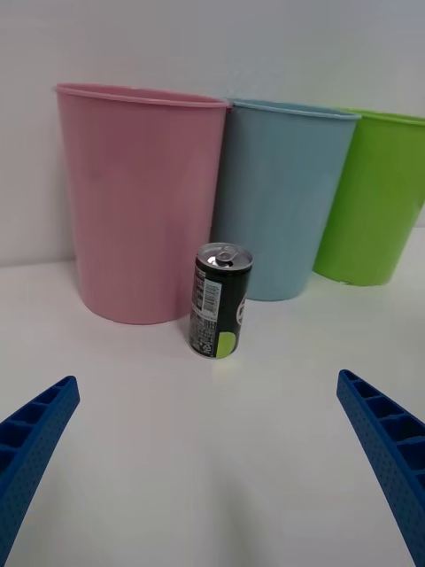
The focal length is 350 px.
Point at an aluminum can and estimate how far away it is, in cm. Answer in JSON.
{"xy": [220, 301], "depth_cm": 31.2}
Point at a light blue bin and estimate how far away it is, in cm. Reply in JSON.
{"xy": [274, 196], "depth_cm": 37.9}
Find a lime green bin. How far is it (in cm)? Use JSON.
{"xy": [379, 199], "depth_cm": 44.8}
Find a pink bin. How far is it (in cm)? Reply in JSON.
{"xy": [140, 199], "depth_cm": 31.1}
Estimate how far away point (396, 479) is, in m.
0.099
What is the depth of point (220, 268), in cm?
29.7
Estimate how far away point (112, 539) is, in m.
0.198
